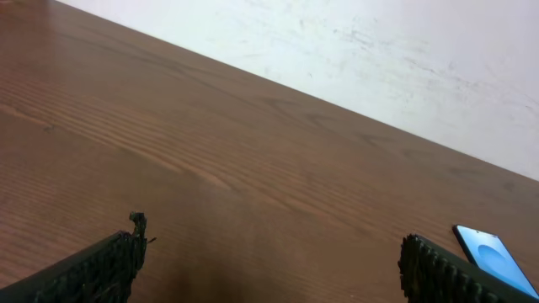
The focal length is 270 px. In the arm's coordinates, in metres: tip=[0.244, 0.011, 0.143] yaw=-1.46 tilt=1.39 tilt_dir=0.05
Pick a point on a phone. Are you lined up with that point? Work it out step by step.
Phone: pixel (487, 253)
Going straight down, the gripper lands: below the image
Error right in the image ≈ 0.351 m
Error up in the image ≈ 0.150 m
Image right, in the arm's axes = (cos(yaw), sin(yaw)) = (cos(-1.46), sin(-1.46)) = (0.111, -0.994)
Image up, in the arm's axes = (-sin(yaw), cos(yaw)) = (0.994, 0.111)
Move = error right × image right + error up × image up = 0.351 × (0.111, -0.994) + 0.150 × (0.994, 0.111) = (0.188, -0.332) m
Target = tip + move = (0.244, 0.011) + (0.188, -0.332) = (0.432, -0.321) m
Length of the move = √(0.188² + (-0.332)²) = 0.382 m
Lined up (within 0.02 m)? 0.382 ≥ 0.02, so no
